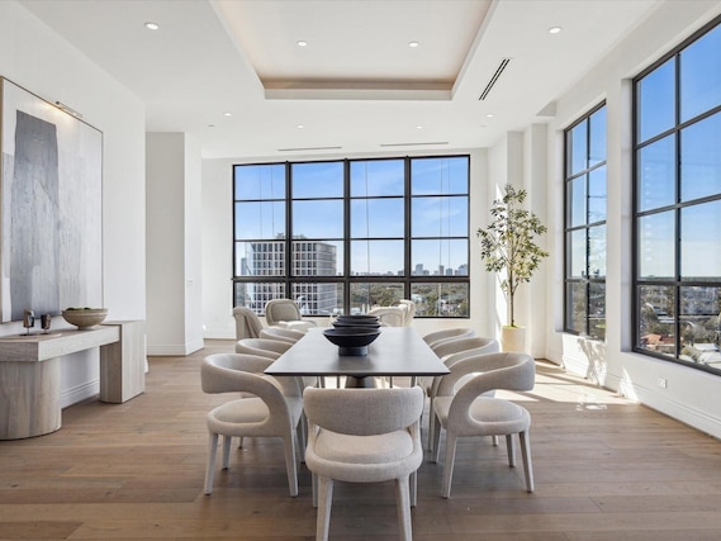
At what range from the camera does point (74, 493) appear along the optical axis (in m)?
2.90

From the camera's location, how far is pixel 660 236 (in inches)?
184

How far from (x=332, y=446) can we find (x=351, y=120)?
18.4ft

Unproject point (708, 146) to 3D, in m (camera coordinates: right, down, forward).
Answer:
(2.98, -1.06, 4.01)

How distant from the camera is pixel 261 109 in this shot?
21.4ft

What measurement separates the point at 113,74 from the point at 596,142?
5.72m

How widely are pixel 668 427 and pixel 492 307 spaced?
457 centimetres

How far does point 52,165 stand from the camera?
4.49 metres

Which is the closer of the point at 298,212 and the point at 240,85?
the point at 240,85

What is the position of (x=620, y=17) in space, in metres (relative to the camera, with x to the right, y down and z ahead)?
(2.29, -2.24, 4.16)

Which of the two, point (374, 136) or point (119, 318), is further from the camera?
point (374, 136)

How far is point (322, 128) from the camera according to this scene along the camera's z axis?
740cm

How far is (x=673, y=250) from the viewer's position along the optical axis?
4468 mm

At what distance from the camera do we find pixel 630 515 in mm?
2544

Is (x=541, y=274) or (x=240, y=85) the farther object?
(x=541, y=274)

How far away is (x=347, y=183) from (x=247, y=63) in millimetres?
4267

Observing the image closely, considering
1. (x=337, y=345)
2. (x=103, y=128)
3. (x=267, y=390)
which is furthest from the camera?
(x=103, y=128)

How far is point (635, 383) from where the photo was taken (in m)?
4.81

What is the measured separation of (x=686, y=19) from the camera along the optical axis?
4036mm

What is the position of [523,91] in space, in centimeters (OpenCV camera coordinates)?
(202, -220, 585)

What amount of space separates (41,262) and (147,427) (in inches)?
68.8

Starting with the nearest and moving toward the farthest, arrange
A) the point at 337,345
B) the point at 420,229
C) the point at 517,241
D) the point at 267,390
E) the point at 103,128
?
1. the point at 267,390
2. the point at 337,345
3. the point at 103,128
4. the point at 517,241
5. the point at 420,229

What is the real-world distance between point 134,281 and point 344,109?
353 cm
